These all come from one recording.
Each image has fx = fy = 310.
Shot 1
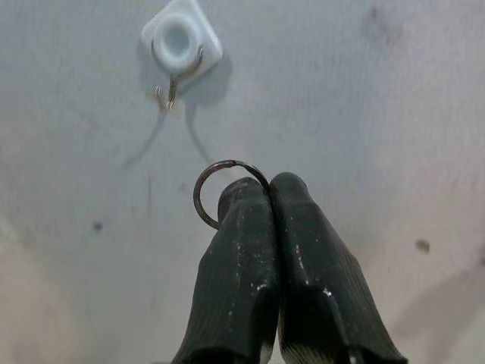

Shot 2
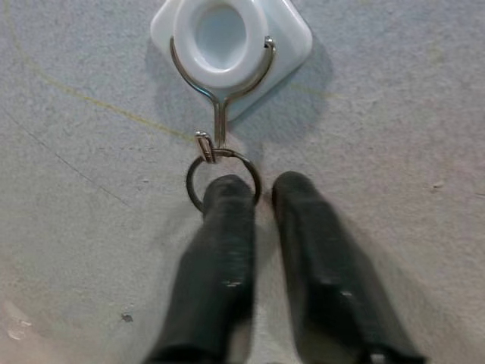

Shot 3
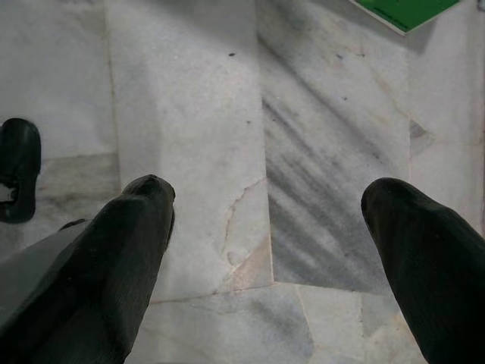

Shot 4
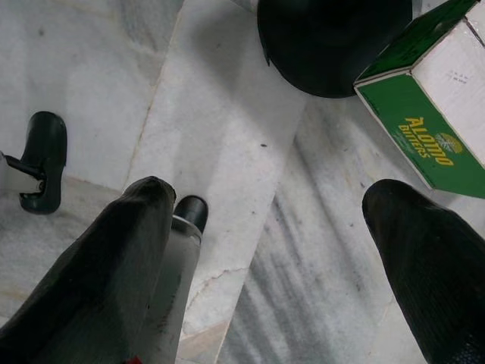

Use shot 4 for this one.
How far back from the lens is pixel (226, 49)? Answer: 58.1cm
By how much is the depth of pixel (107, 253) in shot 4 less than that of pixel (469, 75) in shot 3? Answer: 57.3cm
